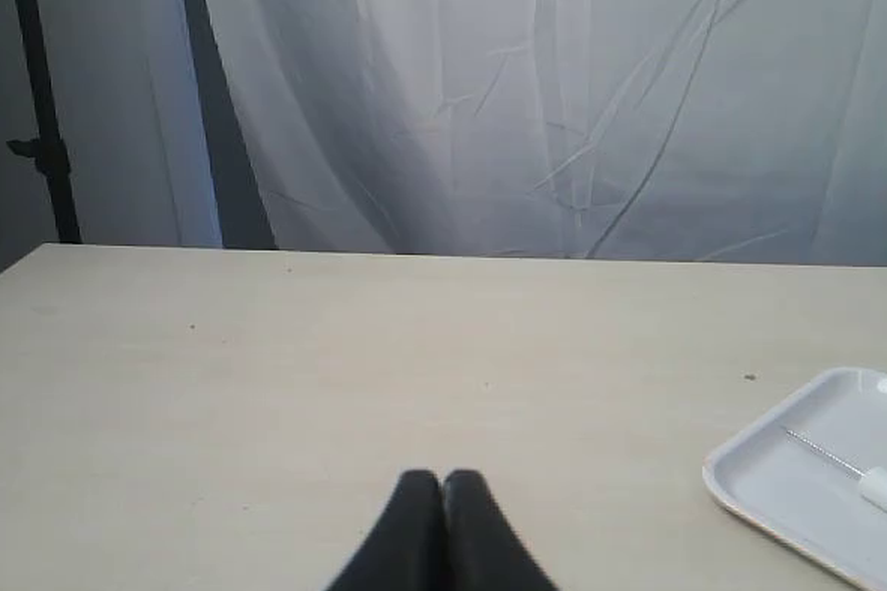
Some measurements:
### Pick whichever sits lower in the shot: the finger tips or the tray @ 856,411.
the finger tips

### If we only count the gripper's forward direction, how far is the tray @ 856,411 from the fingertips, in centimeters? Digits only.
31.8

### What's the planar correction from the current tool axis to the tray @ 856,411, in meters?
right: 0.261, down: 0.143

